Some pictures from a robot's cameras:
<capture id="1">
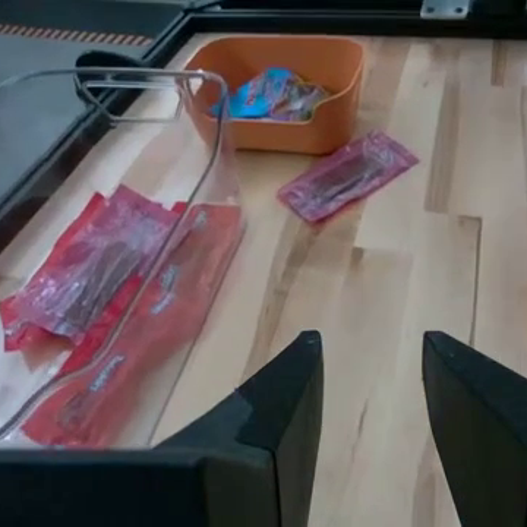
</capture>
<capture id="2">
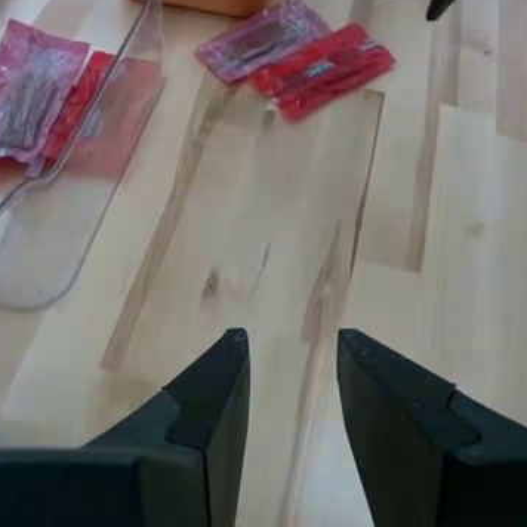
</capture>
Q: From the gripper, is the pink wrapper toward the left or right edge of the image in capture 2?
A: left
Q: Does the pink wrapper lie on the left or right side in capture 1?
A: right
